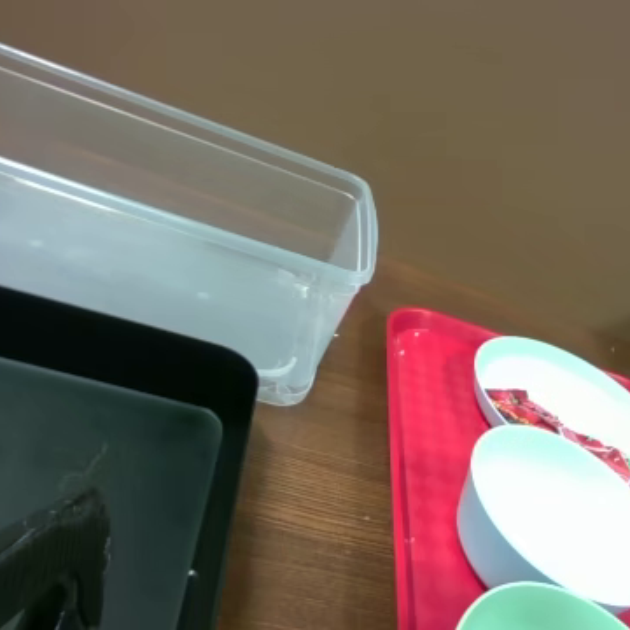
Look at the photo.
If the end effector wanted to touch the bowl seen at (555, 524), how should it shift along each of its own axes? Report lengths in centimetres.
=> right 9.6; down 17.9; forward 17.0
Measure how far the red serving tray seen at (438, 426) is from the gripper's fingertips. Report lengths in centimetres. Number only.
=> 31.8
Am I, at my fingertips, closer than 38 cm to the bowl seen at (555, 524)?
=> Yes
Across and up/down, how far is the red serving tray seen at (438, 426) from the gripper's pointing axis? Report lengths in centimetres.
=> right 3.4; down 17.8
